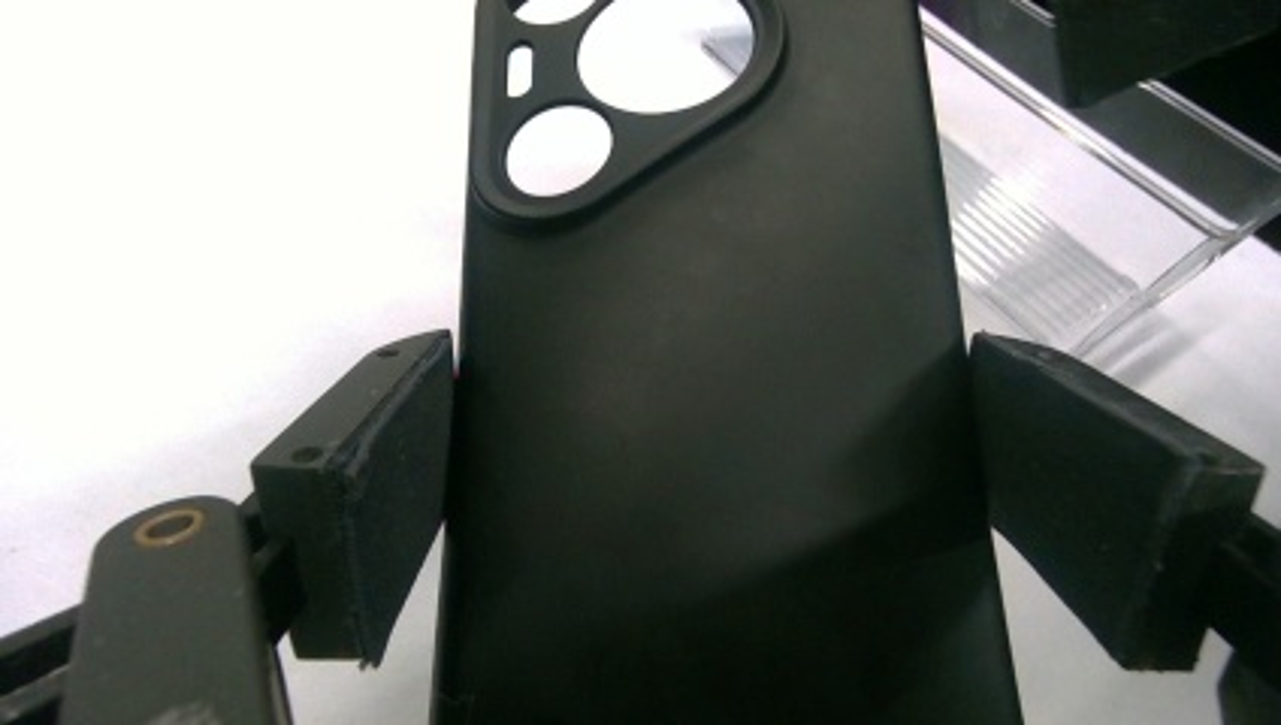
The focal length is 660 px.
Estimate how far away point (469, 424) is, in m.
0.097
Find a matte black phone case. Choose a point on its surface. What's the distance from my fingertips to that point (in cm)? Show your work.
Where the fingertips would meet: at (699, 374), depth ≈ 11.2 cm
Matte black phone case: at (717, 545), depth ≈ 8.8 cm
Ahead = object depth − fingertip depth = 8.8 − 11.2 = -2.4 cm
Right of the fingertips ≈ 0.0 cm
Down from the fingertips ≈ 2.2 cm
Distance = √(ahead² + right² + down²) = √((-2.4)² + 0.0² + 2.2²) = 3.3 cm
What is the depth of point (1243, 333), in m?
0.313
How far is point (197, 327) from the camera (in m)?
0.185
